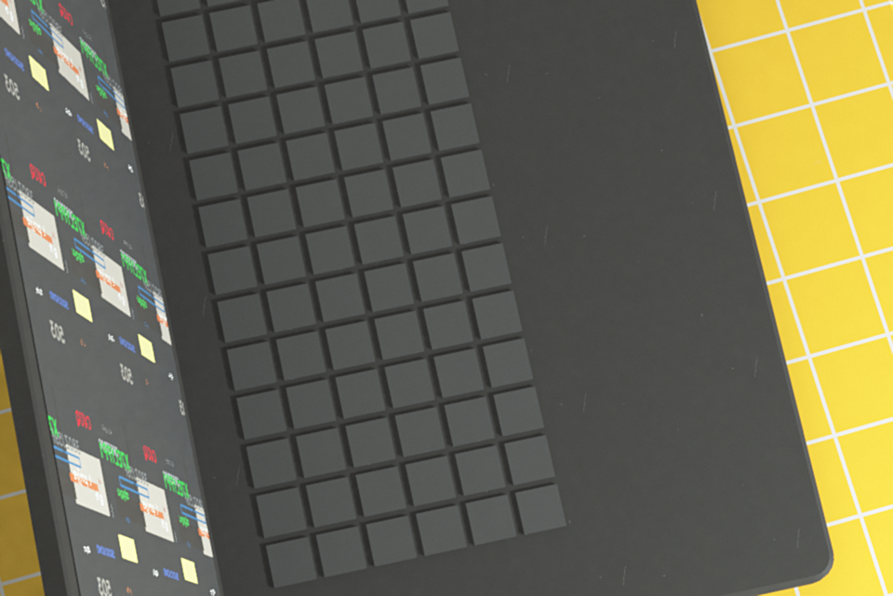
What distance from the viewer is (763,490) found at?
37.96 inches

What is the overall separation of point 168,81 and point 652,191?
19.2 centimetres

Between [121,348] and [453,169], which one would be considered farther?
[453,169]

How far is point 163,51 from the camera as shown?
100.1 cm

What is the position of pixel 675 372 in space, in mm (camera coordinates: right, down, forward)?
(87, 28, 974)

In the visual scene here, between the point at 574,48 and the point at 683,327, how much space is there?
118 mm

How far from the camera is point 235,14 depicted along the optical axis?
100.4cm

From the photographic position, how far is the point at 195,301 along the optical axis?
97.9cm

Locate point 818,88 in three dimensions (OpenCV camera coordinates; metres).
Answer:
(0.146, -0.083, 1.012)

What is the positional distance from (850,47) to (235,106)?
243 millimetres

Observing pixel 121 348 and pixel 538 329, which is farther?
pixel 538 329

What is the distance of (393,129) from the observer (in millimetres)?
994

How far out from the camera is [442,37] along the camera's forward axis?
1.002 m

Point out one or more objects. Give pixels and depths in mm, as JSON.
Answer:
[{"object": "laptop", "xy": [390, 304], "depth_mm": 978}]

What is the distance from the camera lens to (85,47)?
942mm

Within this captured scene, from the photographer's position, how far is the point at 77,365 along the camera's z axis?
2.684 feet

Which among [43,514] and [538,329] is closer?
[43,514]

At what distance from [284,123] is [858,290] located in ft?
0.758
